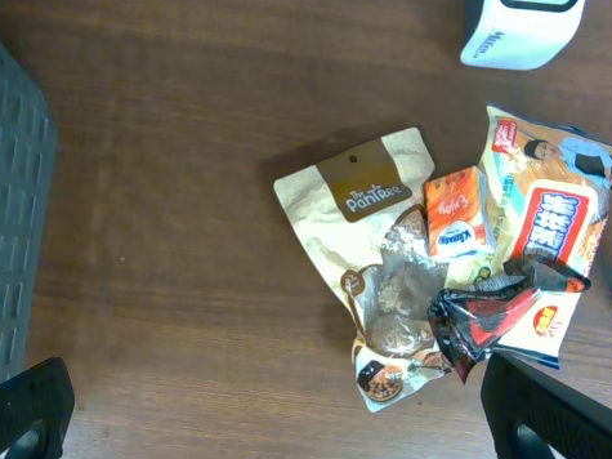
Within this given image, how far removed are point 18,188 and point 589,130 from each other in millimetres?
539

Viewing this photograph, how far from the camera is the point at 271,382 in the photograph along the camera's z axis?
38.5 centimetres

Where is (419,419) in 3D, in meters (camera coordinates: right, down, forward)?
(0.105, 0.178, 0.396)

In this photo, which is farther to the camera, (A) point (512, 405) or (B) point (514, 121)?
(B) point (514, 121)

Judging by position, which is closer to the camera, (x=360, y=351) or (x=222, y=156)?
(x=360, y=351)

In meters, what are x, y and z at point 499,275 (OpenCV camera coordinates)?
(0.168, 0.040, 0.376)

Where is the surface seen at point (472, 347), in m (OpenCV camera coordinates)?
(0.145, 0.104, 0.375)

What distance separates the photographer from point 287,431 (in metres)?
0.382

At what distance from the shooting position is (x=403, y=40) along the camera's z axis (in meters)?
0.433

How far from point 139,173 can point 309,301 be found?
0.665 feet

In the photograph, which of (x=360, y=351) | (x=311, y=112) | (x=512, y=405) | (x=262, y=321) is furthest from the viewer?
(x=311, y=112)

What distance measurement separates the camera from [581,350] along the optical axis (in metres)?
0.418

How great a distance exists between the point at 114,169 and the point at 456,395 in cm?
39.0

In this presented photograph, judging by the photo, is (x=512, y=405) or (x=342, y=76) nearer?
(x=512, y=405)

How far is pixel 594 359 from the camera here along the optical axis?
1.373ft

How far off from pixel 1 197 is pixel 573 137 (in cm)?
46.2

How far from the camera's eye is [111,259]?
15.00 inches

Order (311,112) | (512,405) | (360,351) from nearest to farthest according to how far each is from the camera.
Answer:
(512,405) < (360,351) < (311,112)

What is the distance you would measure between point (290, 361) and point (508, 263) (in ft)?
0.699

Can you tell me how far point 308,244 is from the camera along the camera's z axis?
36.5cm

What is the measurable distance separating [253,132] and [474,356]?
0.290 metres

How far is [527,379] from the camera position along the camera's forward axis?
8.2cm

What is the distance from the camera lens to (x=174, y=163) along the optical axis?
15.59 inches
